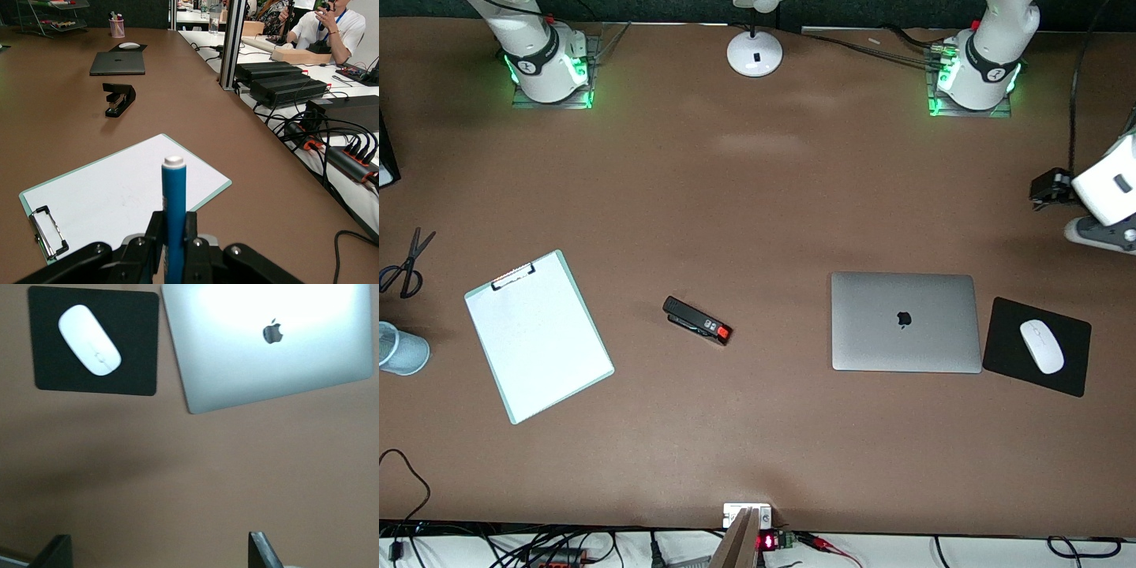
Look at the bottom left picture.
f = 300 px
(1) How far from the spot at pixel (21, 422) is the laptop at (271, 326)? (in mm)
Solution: 449mm
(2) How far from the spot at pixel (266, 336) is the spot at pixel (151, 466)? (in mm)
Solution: 292mm
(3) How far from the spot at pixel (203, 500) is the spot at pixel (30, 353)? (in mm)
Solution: 393mm
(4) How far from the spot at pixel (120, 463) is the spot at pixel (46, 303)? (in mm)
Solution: 289mm
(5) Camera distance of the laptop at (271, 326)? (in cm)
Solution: 46.5cm
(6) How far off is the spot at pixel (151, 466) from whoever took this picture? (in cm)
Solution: 53.9cm
